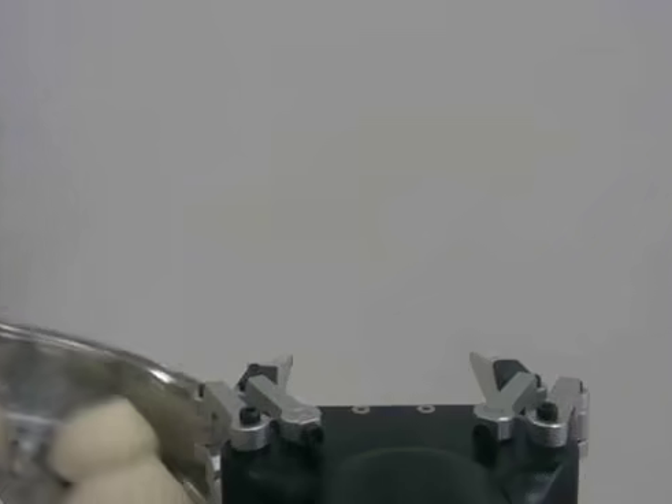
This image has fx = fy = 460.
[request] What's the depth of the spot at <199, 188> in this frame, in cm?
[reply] Approximately 72.6 centimetres.
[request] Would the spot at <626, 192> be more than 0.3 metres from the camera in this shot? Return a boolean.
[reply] True
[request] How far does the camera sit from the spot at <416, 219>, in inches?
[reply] I'd estimate 22.5 inches.
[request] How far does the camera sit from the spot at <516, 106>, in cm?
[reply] Around 54.5 centimetres.
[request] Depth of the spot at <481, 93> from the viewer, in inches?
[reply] It's about 22.3 inches away.
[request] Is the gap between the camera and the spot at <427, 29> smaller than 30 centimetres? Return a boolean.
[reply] False
